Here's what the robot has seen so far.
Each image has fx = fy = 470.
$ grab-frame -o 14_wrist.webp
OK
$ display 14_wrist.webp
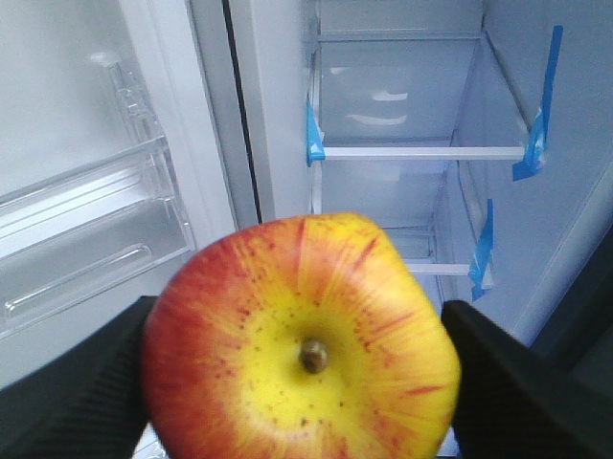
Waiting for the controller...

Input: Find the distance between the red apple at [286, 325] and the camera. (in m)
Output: 0.094
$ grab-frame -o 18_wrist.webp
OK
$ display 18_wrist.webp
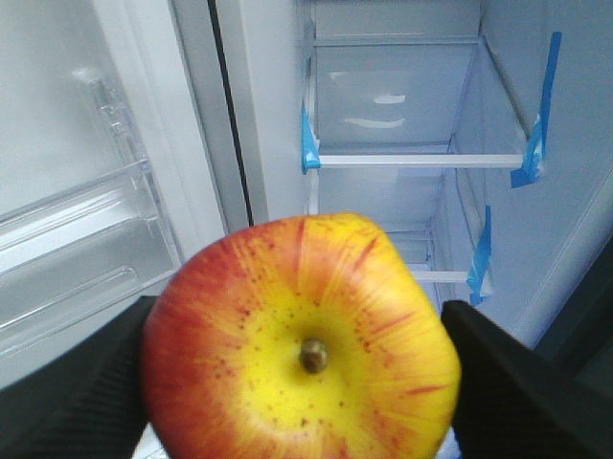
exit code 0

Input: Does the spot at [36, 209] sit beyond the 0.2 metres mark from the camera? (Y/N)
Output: Y.
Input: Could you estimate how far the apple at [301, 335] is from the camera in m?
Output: 0.094
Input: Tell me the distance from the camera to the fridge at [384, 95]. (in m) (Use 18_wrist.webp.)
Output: 0.907
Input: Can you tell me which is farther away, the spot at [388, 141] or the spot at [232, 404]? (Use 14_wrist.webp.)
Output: spot at [388, 141]
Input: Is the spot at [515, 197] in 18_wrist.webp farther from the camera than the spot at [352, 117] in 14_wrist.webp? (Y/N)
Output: N.
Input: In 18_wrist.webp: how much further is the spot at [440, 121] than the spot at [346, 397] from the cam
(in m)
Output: 0.851
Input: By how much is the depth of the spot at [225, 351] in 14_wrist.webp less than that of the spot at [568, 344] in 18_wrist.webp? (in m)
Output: 0.492
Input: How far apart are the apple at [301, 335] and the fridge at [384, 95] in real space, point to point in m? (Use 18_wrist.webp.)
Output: 0.865
